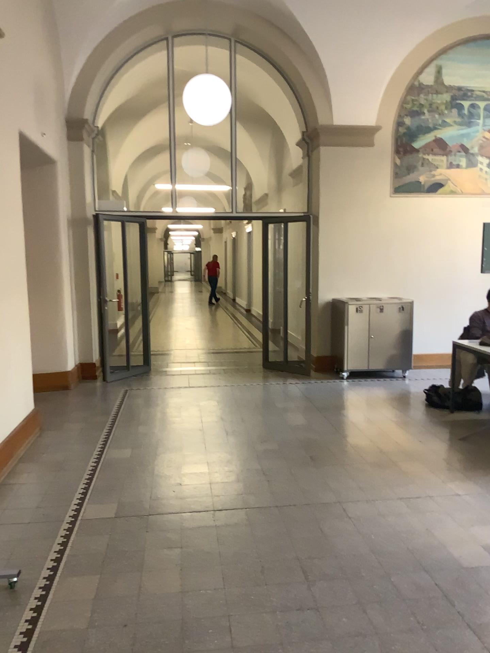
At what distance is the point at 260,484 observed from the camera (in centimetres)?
371

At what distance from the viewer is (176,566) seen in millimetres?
2736

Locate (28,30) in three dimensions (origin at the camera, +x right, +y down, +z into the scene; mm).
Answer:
(-1819, -2434, 4555)

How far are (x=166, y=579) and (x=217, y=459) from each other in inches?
61.4

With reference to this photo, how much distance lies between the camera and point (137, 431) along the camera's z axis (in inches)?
188

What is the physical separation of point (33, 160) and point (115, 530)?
3276mm

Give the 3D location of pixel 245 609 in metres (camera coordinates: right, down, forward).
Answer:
(0.00, 1.29, 2.40)

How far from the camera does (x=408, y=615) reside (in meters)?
2.36

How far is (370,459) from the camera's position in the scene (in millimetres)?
4133

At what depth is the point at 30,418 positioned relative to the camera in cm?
453

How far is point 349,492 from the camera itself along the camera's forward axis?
3.57m

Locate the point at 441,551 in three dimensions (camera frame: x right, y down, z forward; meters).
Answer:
(1.04, 1.22, 2.84)

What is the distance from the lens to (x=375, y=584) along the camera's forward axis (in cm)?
257

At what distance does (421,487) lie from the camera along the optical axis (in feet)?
11.9

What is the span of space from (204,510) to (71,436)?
5.94ft

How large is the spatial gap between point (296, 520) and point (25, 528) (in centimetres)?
157
